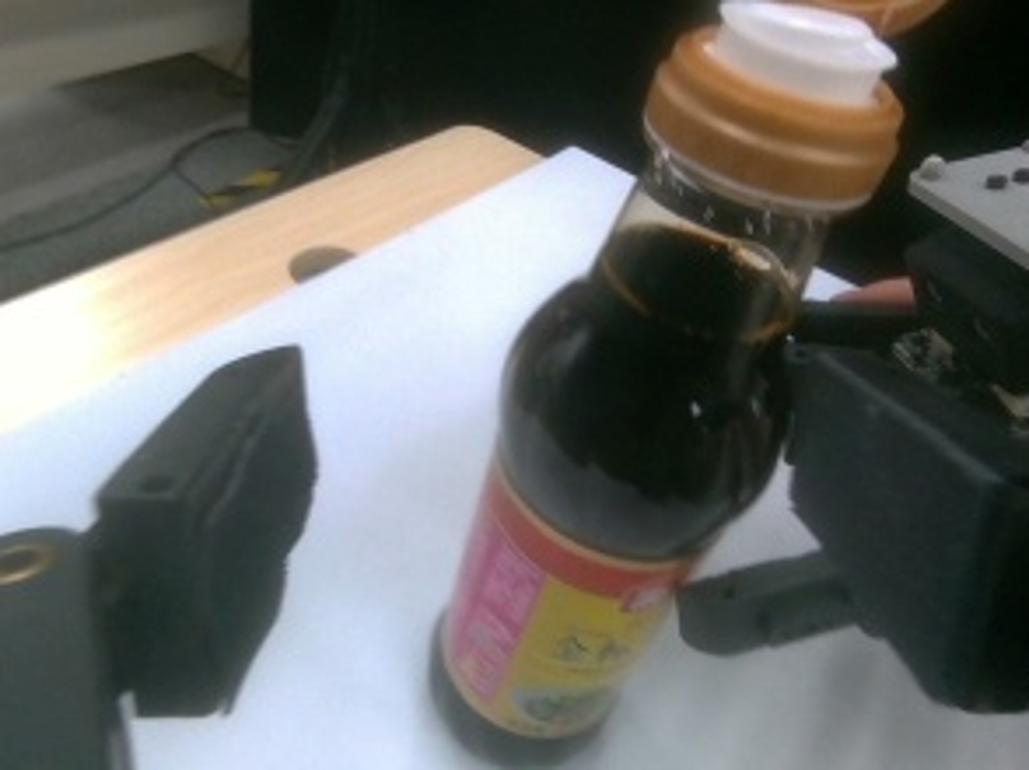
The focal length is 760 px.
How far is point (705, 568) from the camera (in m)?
0.33
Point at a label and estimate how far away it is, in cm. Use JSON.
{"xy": [558, 607], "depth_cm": 18.4}
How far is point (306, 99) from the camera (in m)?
1.61
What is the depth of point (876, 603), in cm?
8.3
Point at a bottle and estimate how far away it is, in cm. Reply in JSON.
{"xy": [642, 386], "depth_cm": 14.7}
